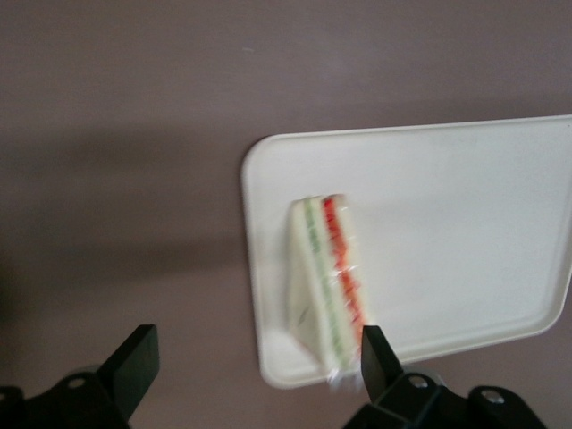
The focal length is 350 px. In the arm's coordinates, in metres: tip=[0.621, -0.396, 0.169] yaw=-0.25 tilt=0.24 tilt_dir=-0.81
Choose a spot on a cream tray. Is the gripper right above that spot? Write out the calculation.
Cream tray: at (447, 214)
Where the gripper would land: (237, 226)
Offset right in the image ≈ 0.214 m
Offset up in the image ≈ -0.004 m
Image right, in the arm's axes = (cos(yaw), sin(yaw)) = (cos(-0.25), sin(-0.25)) = (0.969, -0.247)
Image up, in the arm's axes = (-sin(yaw), cos(yaw)) = (0.247, 0.969)
Move = offset right · image right + offset up · image up = 0.214 · (0.969, -0.247) + (-0.004) · (0.247, 0.969) = (0.206, -0.057) m
Goal = tip + move = (0.621, -0.396) + (0.206, -0.057) = (0.827, -0.453) m
Length of the move = √(0.206² + (-0.057)²) = 0.214 m
Lined up (within 0.02 m)? 0.214 ≥ 0.02, so no
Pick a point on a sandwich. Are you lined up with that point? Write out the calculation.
Sandwich: at (323, 278)
Where the gripper would land: (237, 226)
Offset right in the image ≈ 0.074 m
Offset up in the image ≈ -0.049 m
Image right, in the arm's axes = (cos(yaw), sin(yaw)) = (cos(-0.25), sin(-0.25)) = (0.969, -0.247)
Image up, in the arm's axes = (-sin(yaw), cos(yaw)) = (0.247, 0.969)
Move = offset right · image right + offset up · image up = 0.074 · (0.969, -0.247) + (-0.049) · (0.247, 0.969) = (0.060, -0.066) m
Goal = tip + move = (0.621, -0.396) + (0.060, -0.066) = (0.681, -0.462) m
Length of the move = √(0.060² + (-0.066)²) = 0.089 m
Lined up (within 0.02 m)? 0.089 ≥ 0.02, so no
